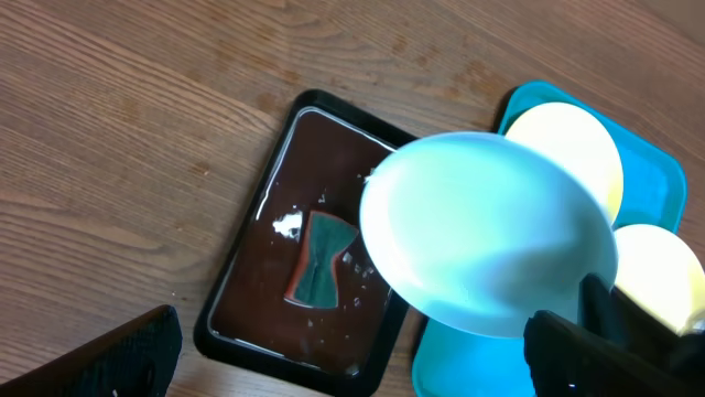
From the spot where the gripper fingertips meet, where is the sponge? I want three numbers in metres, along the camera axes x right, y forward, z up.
-0.022, 0.287, -0.003
